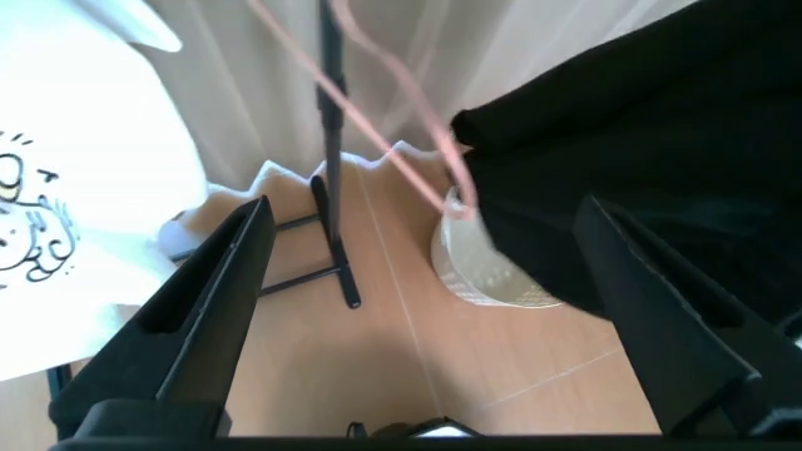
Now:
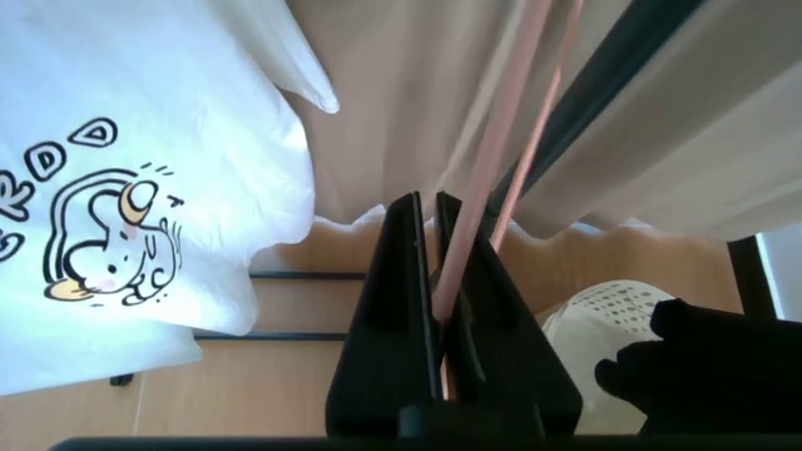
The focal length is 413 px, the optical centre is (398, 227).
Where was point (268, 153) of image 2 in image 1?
[127, 102]
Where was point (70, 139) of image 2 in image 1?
out of view
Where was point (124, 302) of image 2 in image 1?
[29, 278]
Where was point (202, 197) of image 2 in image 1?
[76, 167]
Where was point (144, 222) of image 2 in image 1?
[20, 199]
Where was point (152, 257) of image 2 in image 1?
[42, 230]
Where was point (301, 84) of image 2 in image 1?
[134, 23]
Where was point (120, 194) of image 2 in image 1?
out of view
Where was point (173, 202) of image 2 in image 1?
[46, 176]
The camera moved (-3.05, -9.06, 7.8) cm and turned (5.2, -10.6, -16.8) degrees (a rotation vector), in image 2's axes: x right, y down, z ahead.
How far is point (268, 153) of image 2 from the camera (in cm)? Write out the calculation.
In image 1: (127, 102)
Lens distortion: small
Corrected for the turn = (127, 102) rotated by (-5.2, 10.6, 16.8) degrees = (266, 96)
Parallax in y = 96 - 153 = -57 px
Pixels from centre = 96 - 227 = -131 px
Depth = (focal length * move down - pixels from centre * move ahead) / parallax = (413 * (-9.06) - (-131) * 7.8) / (-57) = (-3741.78 - (-1021.8)) / (-57) = -2719.98 / (-57) = 47.7 cm
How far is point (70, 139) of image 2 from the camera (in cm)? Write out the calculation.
In image 1: out of view, so can't triangulate
Estimated depth ≈ 31.9 cm
